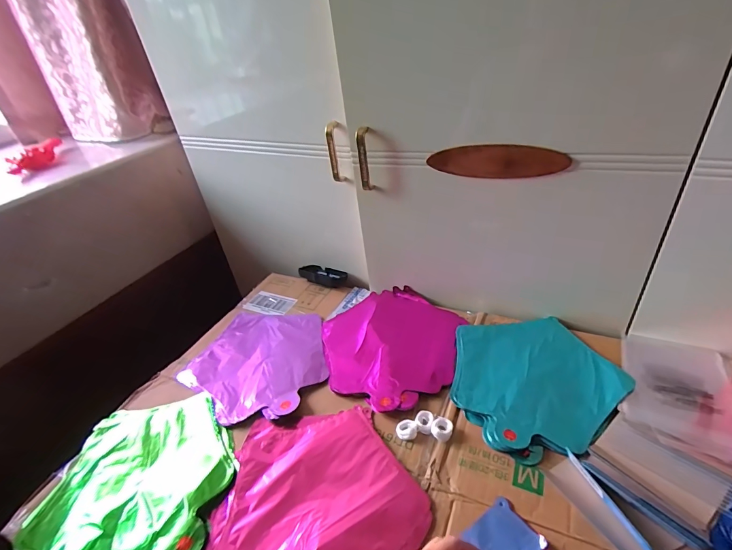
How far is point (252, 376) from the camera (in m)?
0.636
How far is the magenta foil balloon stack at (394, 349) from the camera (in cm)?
65.1
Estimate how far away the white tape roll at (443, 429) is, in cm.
50.2
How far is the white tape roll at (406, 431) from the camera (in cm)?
50.6
